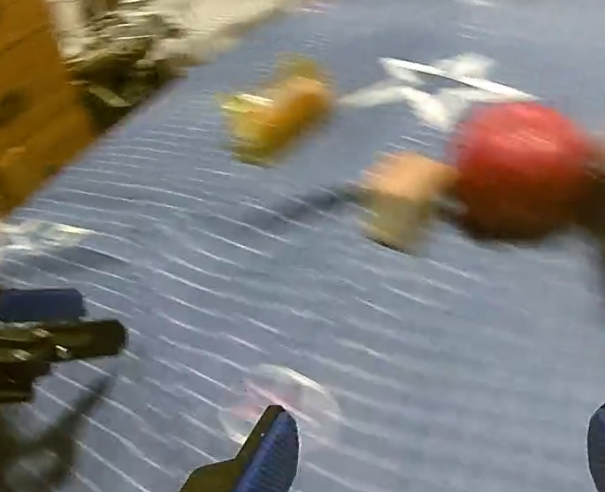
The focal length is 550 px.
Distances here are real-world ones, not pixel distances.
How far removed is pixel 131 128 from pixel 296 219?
274mm

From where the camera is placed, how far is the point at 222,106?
0.509 m

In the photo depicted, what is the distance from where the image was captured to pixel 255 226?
33.5 cm

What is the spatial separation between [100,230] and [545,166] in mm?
296

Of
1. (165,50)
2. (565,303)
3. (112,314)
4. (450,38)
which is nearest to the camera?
(565,303)

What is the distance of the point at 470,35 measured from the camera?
534mm

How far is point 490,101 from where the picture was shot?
0.405 meters

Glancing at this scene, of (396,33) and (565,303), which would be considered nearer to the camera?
(565,303)

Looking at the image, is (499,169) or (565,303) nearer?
(565,303)

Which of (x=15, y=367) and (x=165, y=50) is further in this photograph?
(x=165, y=50)

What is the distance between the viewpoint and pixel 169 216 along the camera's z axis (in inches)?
14.61

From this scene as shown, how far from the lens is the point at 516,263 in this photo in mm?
255

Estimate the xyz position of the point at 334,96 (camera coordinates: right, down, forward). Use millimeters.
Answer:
(25, -131, 470)

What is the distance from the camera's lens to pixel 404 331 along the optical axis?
240 mm

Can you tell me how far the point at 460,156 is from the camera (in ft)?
0.891

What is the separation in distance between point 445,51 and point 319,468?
17.30 inches

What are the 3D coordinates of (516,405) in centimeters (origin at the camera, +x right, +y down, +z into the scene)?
(8.1, 6.2, 19.3)

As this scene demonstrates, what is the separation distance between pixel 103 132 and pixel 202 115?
28.13 inches

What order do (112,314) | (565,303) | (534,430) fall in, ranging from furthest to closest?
(112,314)
(565,303)
(534,430)

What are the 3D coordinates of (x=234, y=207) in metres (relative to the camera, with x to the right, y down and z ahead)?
(-0.045, -0.025, 0.360)

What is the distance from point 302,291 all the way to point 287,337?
31mm

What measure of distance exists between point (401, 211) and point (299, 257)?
0.061 m

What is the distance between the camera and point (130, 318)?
11.57 inches
